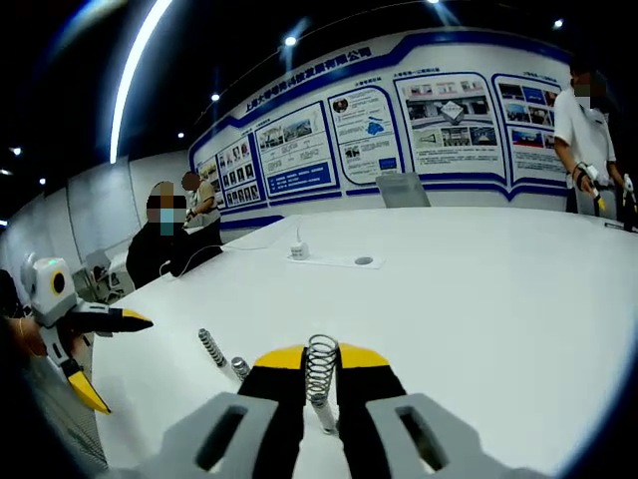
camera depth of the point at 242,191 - 3.28 m
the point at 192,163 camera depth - 3.90 m
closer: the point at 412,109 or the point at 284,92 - the point at 412,109
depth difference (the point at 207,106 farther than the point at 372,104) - 1.09 m
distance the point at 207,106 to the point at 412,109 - 3.52 m
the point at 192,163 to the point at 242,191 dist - 2.02 m
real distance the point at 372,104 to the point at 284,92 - 1.23 m
